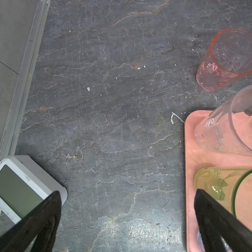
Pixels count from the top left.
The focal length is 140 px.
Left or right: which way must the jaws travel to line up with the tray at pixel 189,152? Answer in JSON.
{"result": "right"}

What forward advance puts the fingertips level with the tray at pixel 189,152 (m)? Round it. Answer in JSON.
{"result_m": 0.17}

